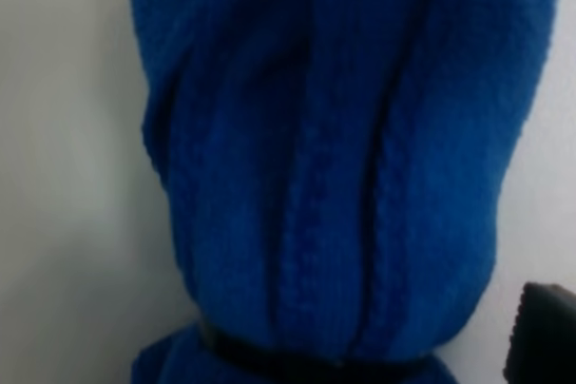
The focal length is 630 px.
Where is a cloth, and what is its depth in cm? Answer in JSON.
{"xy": [345, 159], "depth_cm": 8.9}
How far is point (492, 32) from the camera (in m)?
0.09
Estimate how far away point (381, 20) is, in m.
0.09
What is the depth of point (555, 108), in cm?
13.8
